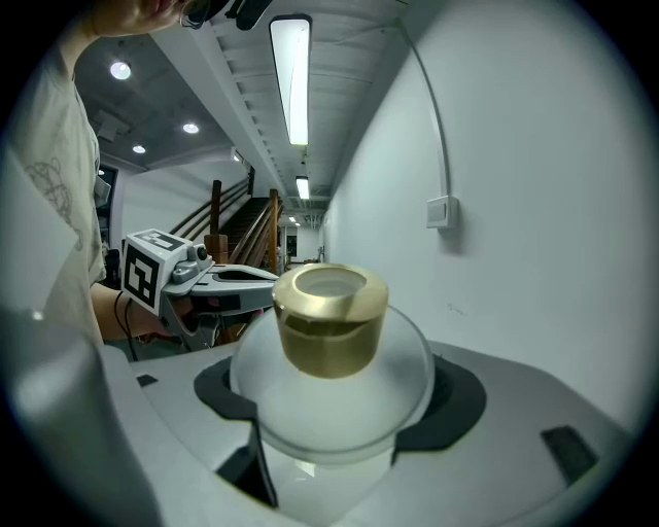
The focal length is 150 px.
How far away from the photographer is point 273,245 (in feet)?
10.529

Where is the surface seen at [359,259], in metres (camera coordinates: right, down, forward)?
(0.233, -0.015, 1.300)

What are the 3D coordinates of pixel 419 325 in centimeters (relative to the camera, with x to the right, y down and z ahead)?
(32.1, 23.6, 50.7)

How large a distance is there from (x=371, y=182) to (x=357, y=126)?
2.763ft

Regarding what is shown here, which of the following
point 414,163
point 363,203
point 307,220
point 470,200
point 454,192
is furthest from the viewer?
point 307,220

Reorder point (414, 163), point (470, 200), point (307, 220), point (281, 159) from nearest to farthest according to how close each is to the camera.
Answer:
1. point (470, 200)
2. point (414, 163)
3. point (281, 159)
4. point (307, 220)

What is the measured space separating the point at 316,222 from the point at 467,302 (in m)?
4.528

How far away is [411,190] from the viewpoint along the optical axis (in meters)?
0.572

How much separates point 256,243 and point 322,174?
5.957 ft

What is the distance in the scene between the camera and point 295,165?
2471mm

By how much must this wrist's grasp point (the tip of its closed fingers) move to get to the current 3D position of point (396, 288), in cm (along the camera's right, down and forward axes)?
(31.0, 7.4, 58.8)

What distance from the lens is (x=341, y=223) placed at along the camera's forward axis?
215.4cm

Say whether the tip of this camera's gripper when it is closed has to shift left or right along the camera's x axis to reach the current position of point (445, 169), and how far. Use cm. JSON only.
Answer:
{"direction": "right", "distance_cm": 34.7}

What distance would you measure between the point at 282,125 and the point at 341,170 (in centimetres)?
108.0

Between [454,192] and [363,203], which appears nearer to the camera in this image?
[454,192]

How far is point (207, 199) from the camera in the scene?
2.792 m

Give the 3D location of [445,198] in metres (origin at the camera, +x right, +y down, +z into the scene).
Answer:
(0.305, -0.172, 0.351)

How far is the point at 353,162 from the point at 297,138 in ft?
2.064

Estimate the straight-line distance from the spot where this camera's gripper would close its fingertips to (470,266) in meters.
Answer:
0.417

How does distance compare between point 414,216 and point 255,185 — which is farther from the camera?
point 255,185

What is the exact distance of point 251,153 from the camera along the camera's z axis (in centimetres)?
164.0

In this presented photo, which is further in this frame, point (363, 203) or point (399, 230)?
point (363, 203)

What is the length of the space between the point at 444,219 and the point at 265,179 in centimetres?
303.9

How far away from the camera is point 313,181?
3.213 metres

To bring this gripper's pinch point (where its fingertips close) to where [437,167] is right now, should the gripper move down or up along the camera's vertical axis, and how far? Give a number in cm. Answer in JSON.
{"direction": "up", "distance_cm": 36.3}

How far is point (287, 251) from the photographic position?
4.816m

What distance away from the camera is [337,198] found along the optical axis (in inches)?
101.93
